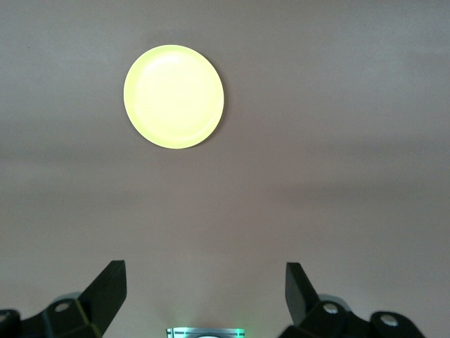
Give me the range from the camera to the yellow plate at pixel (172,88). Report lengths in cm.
50.6 cm
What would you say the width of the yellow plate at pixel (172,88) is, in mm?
184 mm
